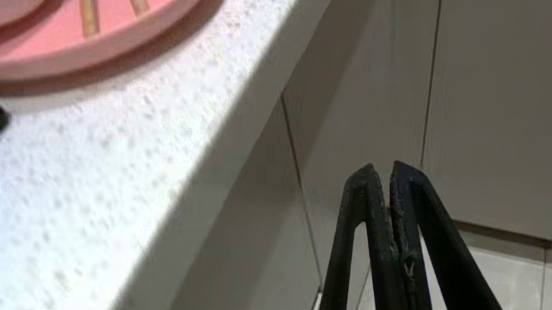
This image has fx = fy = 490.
Question: What is the distance between the spot at pixel (255, 101) and the spot at pixel (39, 140), measured point to point (centimeters)?
Answer: 10.7

Question: Determine whether the spot at pixel (446, 102) is located at a distance greater than 50 centimetres from the camera.
Answer: Yep

Question: Could you estimate how far the spot at pixel (255, 101) is from the camera (centimeters)?
Answer: 28.3

